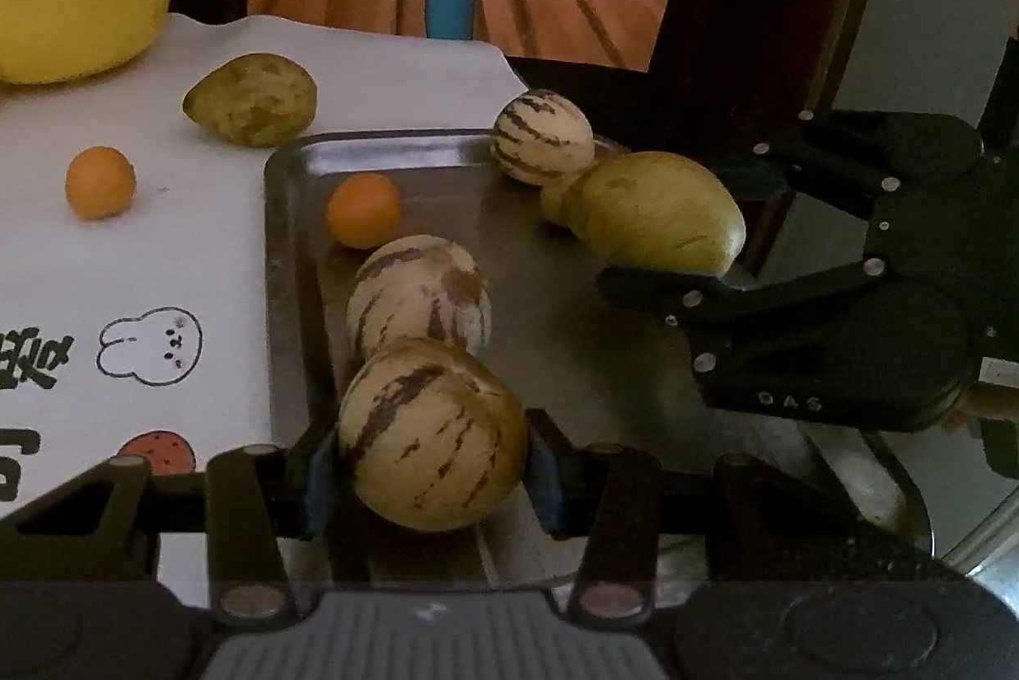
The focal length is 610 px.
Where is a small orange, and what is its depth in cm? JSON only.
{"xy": [363, 209], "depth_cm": 25.0}
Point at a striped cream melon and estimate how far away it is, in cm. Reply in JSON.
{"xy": [432, 434], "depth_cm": 12.8}
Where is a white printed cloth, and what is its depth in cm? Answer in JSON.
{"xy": [40, 298], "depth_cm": 21.2}
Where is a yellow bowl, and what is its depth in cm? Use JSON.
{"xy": [65, 14], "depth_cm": 32.8}
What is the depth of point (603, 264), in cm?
27.6
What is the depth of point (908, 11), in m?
0.510
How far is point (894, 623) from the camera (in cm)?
4.2
